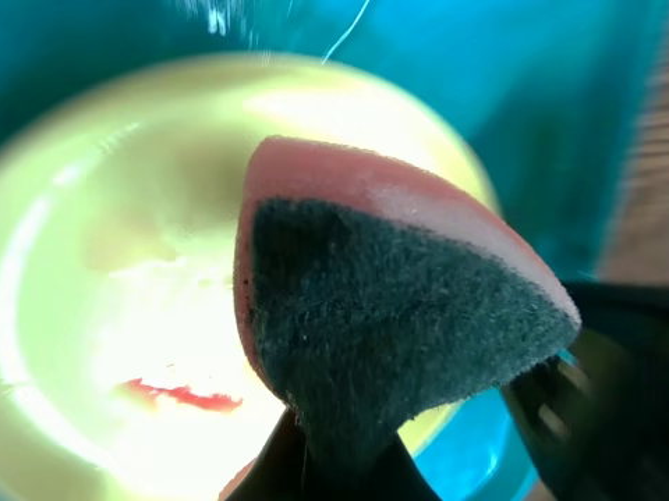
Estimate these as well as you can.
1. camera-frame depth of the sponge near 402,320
~77mm.
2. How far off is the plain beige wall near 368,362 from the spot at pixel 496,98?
I'd need a view that shows the plain beige wall, and this one doesn't.
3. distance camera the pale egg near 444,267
I can't answer that: there isn't a pale egg in the photo.
